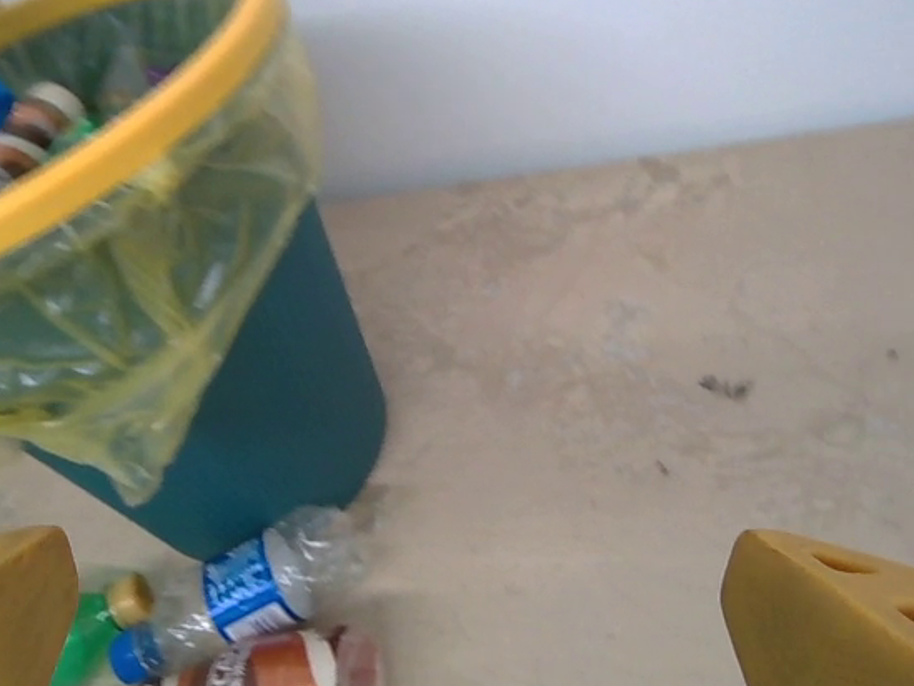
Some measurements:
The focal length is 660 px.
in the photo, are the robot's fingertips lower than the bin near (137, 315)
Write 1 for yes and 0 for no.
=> 1
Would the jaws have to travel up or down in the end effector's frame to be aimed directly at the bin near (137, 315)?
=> down
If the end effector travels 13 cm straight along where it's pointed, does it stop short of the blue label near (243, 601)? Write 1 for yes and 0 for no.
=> 1
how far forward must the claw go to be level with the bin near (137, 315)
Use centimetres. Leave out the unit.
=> 15.6
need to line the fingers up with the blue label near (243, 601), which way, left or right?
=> left
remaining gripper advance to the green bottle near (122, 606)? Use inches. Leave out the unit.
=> 8.0
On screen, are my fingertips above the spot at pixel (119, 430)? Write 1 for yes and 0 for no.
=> 0
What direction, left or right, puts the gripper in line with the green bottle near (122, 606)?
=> left
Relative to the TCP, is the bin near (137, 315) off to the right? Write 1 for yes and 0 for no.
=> 0
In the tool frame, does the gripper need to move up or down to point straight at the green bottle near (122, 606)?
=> down
